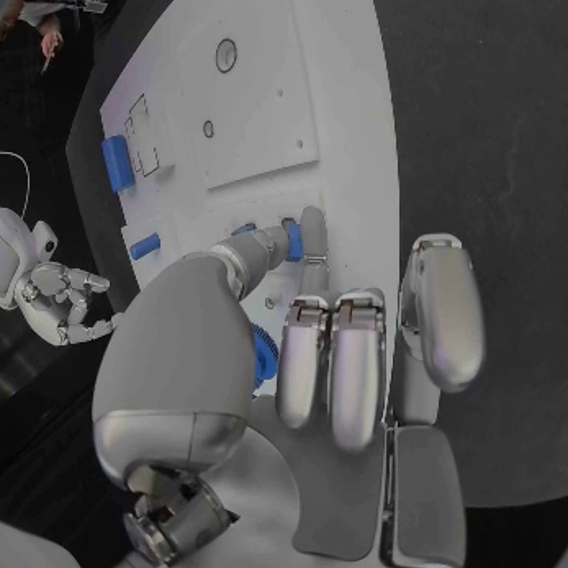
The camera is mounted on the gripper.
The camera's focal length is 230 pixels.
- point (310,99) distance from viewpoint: 0.118 m
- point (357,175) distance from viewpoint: 0.128 m
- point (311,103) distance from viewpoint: 0.120 m
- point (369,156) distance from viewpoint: 0.120 m
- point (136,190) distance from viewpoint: 0.248 m
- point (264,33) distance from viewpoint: 0.107 m
